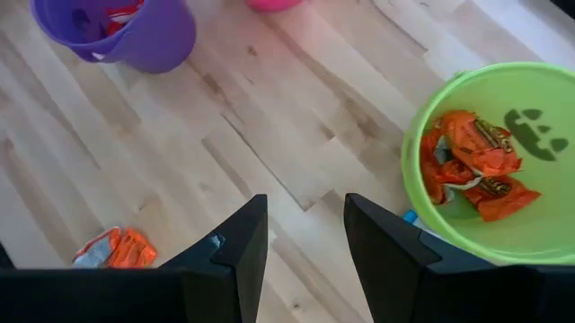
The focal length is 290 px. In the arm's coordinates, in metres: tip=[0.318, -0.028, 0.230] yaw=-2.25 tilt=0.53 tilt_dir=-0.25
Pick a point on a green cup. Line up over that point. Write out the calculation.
Green cup: at (539, 99)
Where the gripper would land: (344, 200)
Gap right in the image ≈ 0.162 m
Gap up in the image ≈ 0.082 m
Image right, in the arm's axes = (cos(yaw), sin(yaw)) = (cos(-2.25), sin(-2.25)) = (-0.628, -0.778)
Image up, in the arm's axes = (-sin(yaw), cos(yaw)) = (0.778, -0.628)
Move = gap right × image right + gap up × image up = 0.162 × (-0.628, -0.778) + 0.082 × (0.778, -0.628) = (-0.038, -0.178) m
Goal = tip + move = (0.318, -0.028) + (-0.038, -0.178) = (0.280, -0.206) m
Length of the move = √((-0.038)² + (-0.178)²) = 0.182 m
Lined up before the move (within 0.02 m)? 0.182 ≥ 0.02, so no
